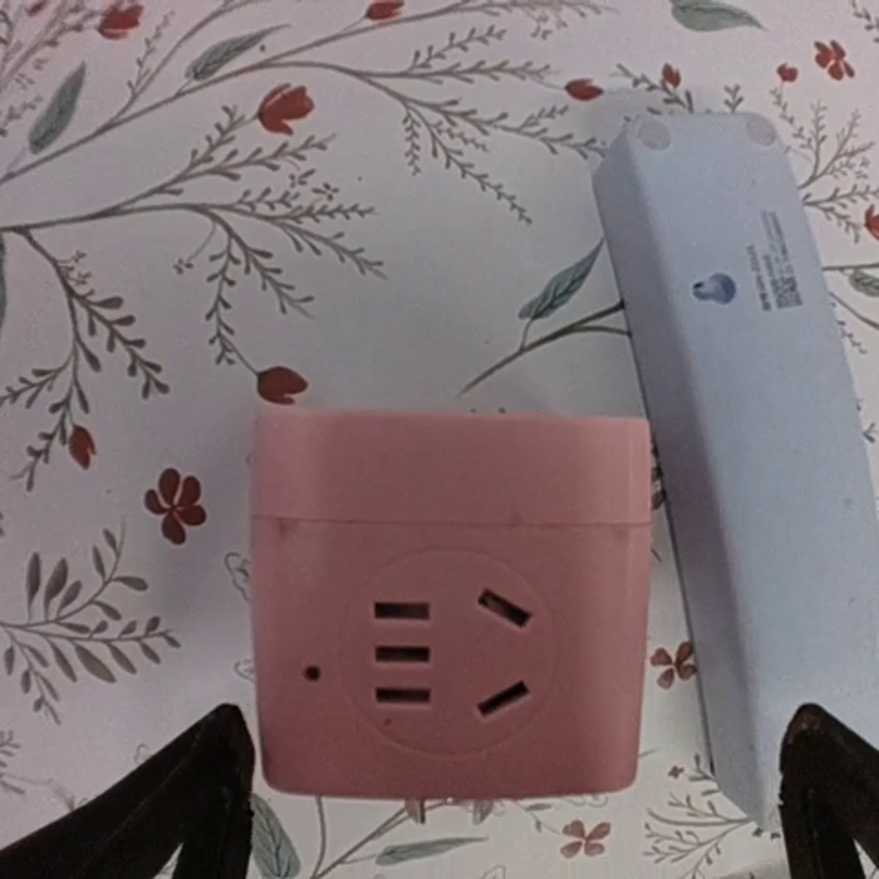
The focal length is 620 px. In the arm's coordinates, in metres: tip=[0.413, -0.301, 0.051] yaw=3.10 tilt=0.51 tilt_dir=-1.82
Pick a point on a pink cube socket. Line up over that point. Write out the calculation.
Pink cube socket: at (451, 563)
Going straight down, the gripper lands at: (518, 754)
Error right in the image ≈ -0.011 m
Error up in the image ≈ 0.035 m
Image right, in the arm's axes = (cos(yaw), sin(yaw)) = (cos(3.10), sin(3.10)) = (-0.999, 0.042)
Image up, in the arm's axes = (-sin(yaw), cos(yaw)) = (-0.042, -0.999)
Move = error right · image right + error up · image up = -0.011 · (-0.999, 0.042) + 0.035 · (-0.042, -0.999) = (0.010, -0.035) m
Target = tip + move = (0.413, -0.301) + (0.010, -0.035) = (0.423, -0.336) m
Distance to move = √(0.010² + (-0.035)²) = 0.036 m
Lined up before the move (within 0.02 m)? 0.036 ≥ 0.02, so no
